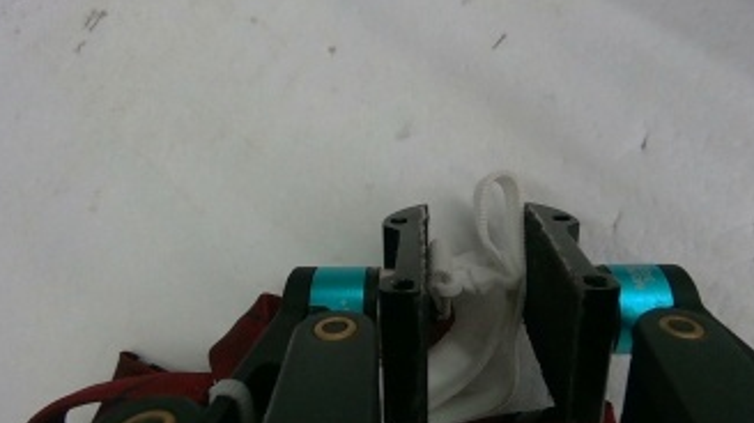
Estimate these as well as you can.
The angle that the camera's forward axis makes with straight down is 22°.
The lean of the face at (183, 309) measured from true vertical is 90°.
